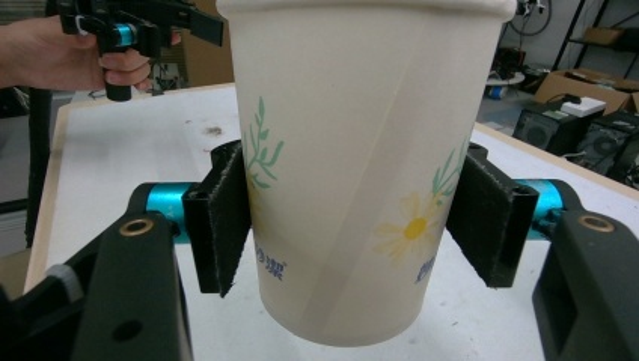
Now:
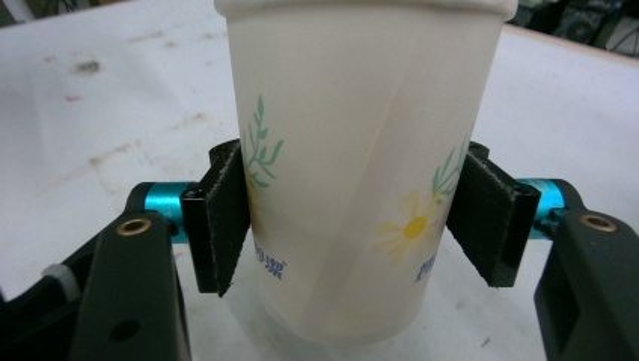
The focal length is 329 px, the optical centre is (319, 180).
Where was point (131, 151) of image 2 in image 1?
hidden
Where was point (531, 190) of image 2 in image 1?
on the gripper
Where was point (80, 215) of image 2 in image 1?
hidden
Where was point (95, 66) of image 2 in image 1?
[219, 131]
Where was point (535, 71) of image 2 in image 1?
[524, 176]
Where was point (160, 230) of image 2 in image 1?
on the gripper
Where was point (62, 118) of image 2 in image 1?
[202, 162]
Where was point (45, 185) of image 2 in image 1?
hidden
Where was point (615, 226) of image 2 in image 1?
on the gripper
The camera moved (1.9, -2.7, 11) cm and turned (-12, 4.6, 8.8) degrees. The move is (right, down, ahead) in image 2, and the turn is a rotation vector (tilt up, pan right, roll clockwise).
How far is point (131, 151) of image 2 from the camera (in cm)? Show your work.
Match in image 1: hidden, so can't triangulate
Depth by eye ≈ 20.4 cm
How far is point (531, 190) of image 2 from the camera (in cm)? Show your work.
Match in image 1: it moves with the camera, so can't triangulate
Depth by eye ≈ 7.1 cm
